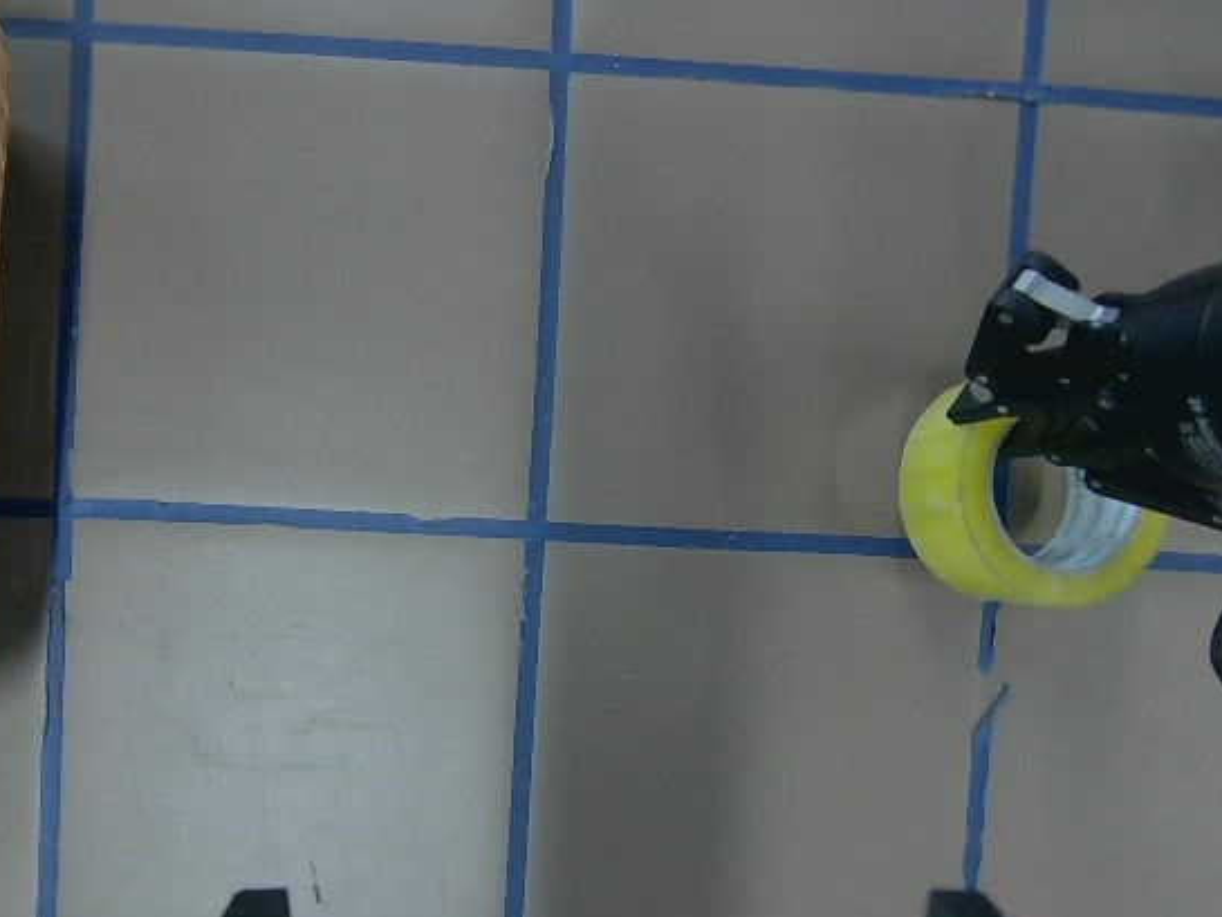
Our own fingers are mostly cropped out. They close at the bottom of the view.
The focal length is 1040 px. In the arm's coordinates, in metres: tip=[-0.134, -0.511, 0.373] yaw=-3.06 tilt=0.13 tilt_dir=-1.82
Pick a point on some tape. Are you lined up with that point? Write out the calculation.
Tape: at (1104, 543)
Going straight down, the gripper lands at: (521, 660)
Gap right in the image ≈ 0.270 m
Gap up in the image ≈ 0.054 m
Image right, in the arm's axes = (cos(yaw), sin(yaw)) = (cos(-3.06), sin(-3.06)) = (-0.997, -0.082)
Image up, in the arm's axes = (-sin(yaw), cos(yaw)) = (0.082, -0.997)
Move = gap right * image right + gap up * image up = 0.270 * (-0.997, -0.082) + 0.054 * (0.082, -0.997) = (-0.265, -0.076) m
Goal = tip + move = (-0.134, -0.511) + (-0.265, -0.076) = (-0.399, -0.587) m
Length of the move = sqrt((-0.265)^2 + (-0.076)^2) = 0.276 m
Lined up (within 0.02 m)? 0.276 >= 0.02, so no
